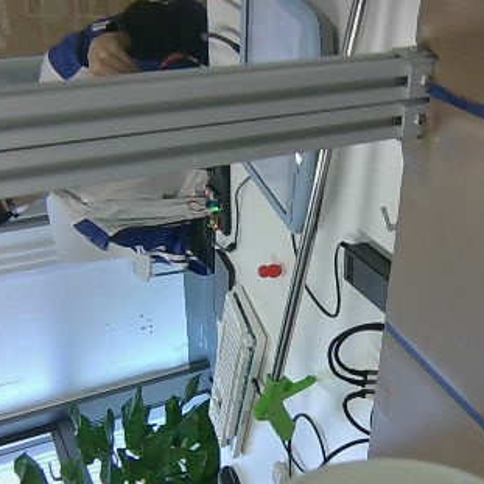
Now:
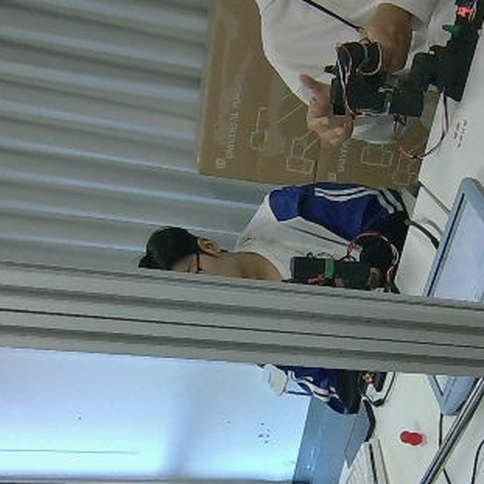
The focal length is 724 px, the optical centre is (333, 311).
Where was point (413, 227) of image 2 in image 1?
[212, 40]
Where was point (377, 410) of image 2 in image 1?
[232, 255]
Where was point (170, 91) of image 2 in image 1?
out of view
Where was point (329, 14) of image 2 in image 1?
out of view
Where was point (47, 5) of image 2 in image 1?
out of view
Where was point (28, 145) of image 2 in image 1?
out of view
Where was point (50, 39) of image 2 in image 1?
out of view
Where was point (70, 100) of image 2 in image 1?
out of view
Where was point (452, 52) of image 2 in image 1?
out of view
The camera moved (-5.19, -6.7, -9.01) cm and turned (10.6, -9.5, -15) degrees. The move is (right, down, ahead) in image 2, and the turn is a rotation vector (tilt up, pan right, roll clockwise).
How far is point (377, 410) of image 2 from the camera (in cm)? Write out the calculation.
In image 1: (232, 255)
Lens distortion: small
Corrected for the turn = (232, 255) rotated by (-10.6, 9.5, 15) degrees = (352, 380)
Shift in y = 380 - 410 = -30 px
Pixels from centre = 380 - 311 = 69 px
Depth = (focal length * move down - pixels from centre * move ahead) / shift = (724 * (-6.7) - 69 * (-9.01)) / (-30) = (-4850.8 - (-621.69)) / (-30) = -4229.11 / (-30) = 141.0 cm
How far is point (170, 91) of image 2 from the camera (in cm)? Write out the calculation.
In image 1: out of view, so can't triangulate
Depth ~ 319.9 cm
